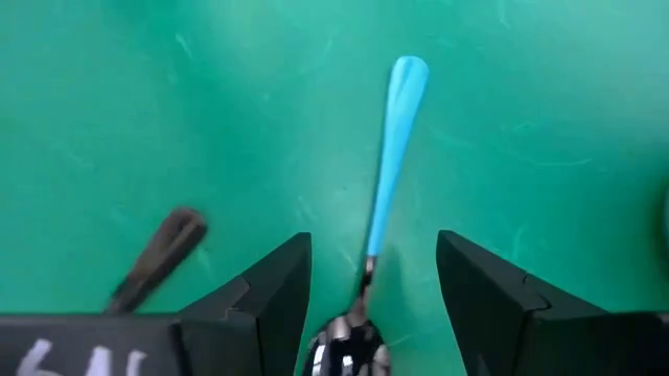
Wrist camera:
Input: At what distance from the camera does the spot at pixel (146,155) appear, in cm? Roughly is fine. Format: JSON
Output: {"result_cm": 15}
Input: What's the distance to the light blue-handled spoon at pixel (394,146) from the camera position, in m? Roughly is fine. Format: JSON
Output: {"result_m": 0.16}
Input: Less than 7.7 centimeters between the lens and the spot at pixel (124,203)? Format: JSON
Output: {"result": false}
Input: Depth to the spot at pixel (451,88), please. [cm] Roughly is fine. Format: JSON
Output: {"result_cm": 18}
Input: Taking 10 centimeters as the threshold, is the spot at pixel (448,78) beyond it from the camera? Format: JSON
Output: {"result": true}
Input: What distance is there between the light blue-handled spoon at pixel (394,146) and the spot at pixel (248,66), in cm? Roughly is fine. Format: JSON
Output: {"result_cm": 8}
